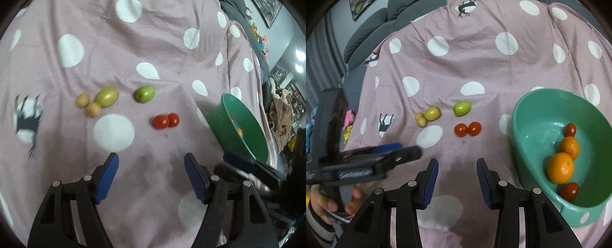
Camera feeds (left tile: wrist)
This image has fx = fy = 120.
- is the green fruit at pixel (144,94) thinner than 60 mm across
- Yes.
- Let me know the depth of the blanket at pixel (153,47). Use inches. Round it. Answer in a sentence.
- The blanket at pixel (153,47) appears at a camera distance of 10 in.
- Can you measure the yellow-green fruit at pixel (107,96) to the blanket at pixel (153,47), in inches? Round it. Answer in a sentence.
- A straight line from the yellow-green fruit at pixel (107,96) to the blanket at pixel (153,47) would be 7 in long.
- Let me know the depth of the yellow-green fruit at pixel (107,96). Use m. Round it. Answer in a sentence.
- The distance between the lens and the yellow-green fruit at pixel (107,96) is 0.19 m.
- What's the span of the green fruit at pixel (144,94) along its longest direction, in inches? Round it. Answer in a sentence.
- The true length of the green fruit at pixel (144,94), not its pixel size, is 2 in.
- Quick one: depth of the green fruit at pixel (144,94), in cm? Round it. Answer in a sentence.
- The green fruit at pixel (144,94) lies at roughly 22 cm from the camera.
